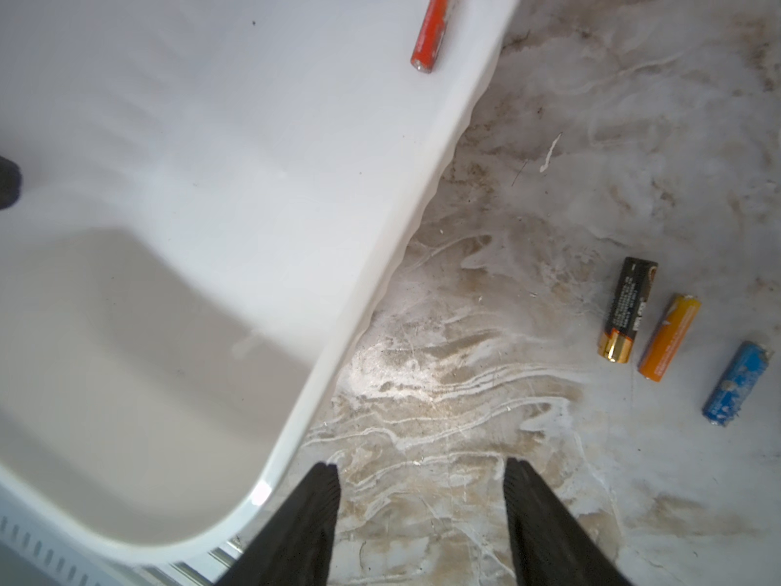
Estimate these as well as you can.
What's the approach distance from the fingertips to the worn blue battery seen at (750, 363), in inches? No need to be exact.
3 in

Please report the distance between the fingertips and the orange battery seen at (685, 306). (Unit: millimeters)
150 mm

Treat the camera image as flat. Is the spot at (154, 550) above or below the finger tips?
below

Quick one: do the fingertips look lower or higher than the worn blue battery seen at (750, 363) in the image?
lower

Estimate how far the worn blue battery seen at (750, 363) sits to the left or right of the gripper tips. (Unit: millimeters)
right 159 mm

